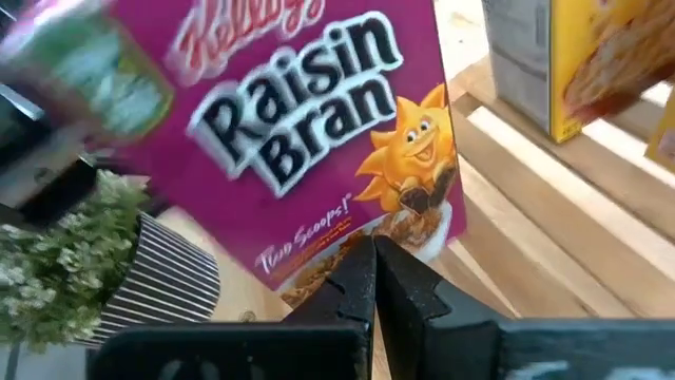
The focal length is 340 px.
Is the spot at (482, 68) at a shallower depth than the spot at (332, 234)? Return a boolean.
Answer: false
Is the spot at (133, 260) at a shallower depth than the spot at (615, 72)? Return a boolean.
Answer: false
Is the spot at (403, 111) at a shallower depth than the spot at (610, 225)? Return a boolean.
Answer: true
